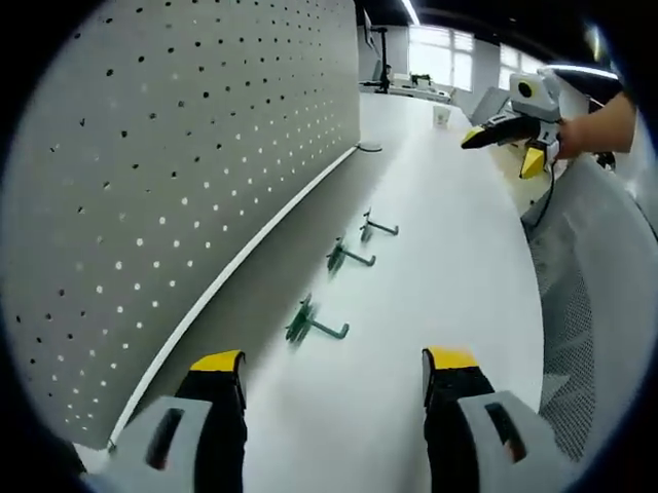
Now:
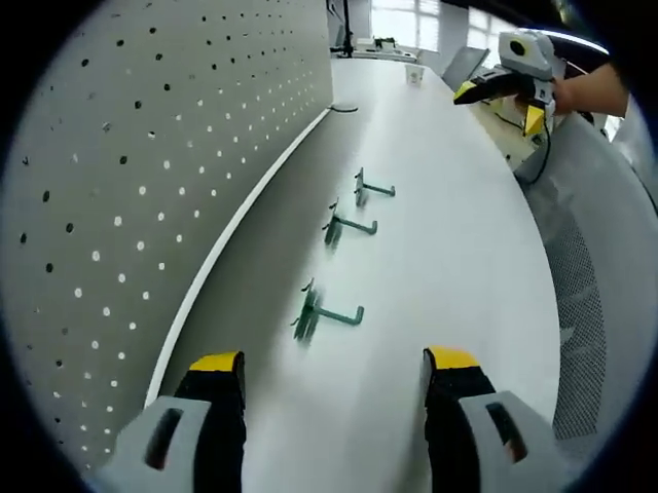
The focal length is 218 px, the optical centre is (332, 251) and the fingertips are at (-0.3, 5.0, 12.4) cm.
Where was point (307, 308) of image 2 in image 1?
[302, 318]
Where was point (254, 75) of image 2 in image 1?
[282, 107]
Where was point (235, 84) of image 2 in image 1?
[262, 116]
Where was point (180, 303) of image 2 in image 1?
[180, 320]
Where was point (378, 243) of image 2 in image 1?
[375, 273]
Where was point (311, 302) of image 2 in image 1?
[305, 314]
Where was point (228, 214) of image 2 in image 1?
[236, 249]
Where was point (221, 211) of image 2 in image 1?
[230, 246]
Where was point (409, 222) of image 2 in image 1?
[406, 258]
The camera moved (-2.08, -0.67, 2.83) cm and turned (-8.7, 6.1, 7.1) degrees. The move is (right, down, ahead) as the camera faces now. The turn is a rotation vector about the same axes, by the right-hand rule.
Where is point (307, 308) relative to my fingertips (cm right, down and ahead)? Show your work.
Same point in image 1: (302, 318)
Lens distortion: small
With the camera's turn undone = (302, 318) rotated by (8.7, -6.1, -7.1) degrees = (286, 289)
Shift in x = 286 - 307 = -21 px
Pixels from centre = 286 - 332 = -46 px
Depth = (focal length * move right - pixels from centre * move ahead) / shift = (218 * (-2.08) - (-46) * 2.83) / (-21) = (-453.44 - (-130.18)) / (-21) = -323.26 / (-21) = 15.4 cm
Right of the camera = (x - centre x) * depth / focal length = (307 - 332) * 15.4 / 218 = -1.8 cm
Down from the camera = (y - centre y) * depth / focal length = (308 - 251) * 15.4 / 218 = 4.0 cm
Offset = (right, down, depth) - fingertips = (-1.8, 4.0, 15.4) - (-0.3, 5.0, 12.4) = (-1.5, -1.0, 3.0) cm
Would closing now pinch that exact spot? no
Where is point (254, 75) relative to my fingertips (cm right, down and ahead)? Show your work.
Same point in image 1: (282, 107)
Lens distortion: too large to triangulate
Depth by eye ≈ 15.6 cm
Right of the camera ≈ -7.9 cm
Down from the camera ≈ -17.9 cm
Offset = (right, down, depth) - fingertips = (-7.9, -17.9, 15.6) - (-0.3, 5.0, 12.4) = (-7.6, -22.9, 3.2) cm
Would closing now pinch that exact spot? no
